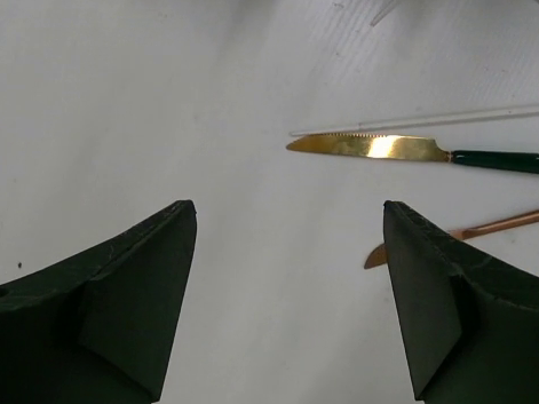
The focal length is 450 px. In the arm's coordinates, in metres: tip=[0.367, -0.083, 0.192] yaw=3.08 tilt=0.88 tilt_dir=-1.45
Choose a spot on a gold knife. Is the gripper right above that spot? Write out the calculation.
Gold knife: at (380, 147)
Where the gripper would land: (348, 177)
Offset right in the picture ≈ 0.023 m
Offset up in the picture ≈ 0.022 m
Picture right, in the arm's axes = (cos(yaw), sin(yaw)) = (cos(3.08), sin(3.08)) = (-0.998, 0.062)
Picture up, in the arm's axes = (-sin(yaw), cos(yaw)) = (-0.062, -0.998)
Move = offset right × picture right + offset up × picture up = 0.023 × (-0.998, 0.062) + 0.022 × (-0.062, -0.998) = (-0.024, -0.021) m
New position = tip + move = (0.367, -0.083) + (-0.024, -0.021) = (0.343, -0.104) m
Distance to move = √((-0.024)² + (-0.021)²) = 0.032 m
Lined up (within 0.02 m)? 0.032 ≥ 0.02, so no
